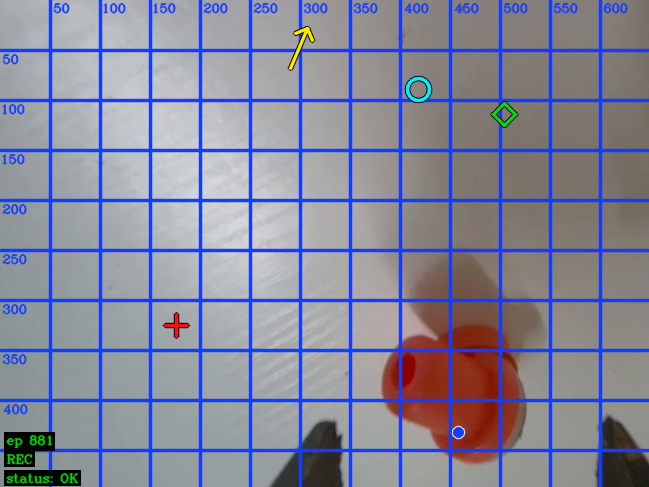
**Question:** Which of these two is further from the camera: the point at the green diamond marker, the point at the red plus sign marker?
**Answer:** The point at the red plus sign marker is the more distant one.

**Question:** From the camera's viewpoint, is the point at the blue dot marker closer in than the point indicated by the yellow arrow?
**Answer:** nope

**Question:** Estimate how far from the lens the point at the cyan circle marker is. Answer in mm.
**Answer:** I'd estimate 101 mm.

